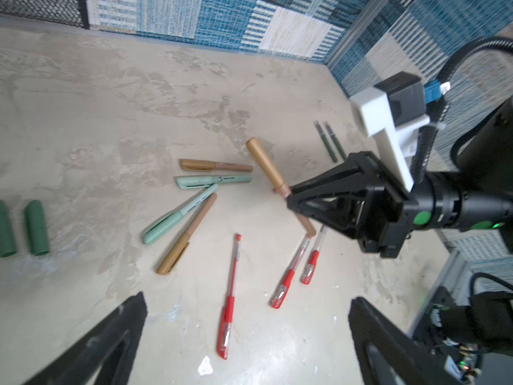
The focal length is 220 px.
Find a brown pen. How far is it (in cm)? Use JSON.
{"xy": [166, 266], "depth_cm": 27.4}
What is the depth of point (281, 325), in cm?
32.0
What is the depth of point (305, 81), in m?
0.681
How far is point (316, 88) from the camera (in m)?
0.694
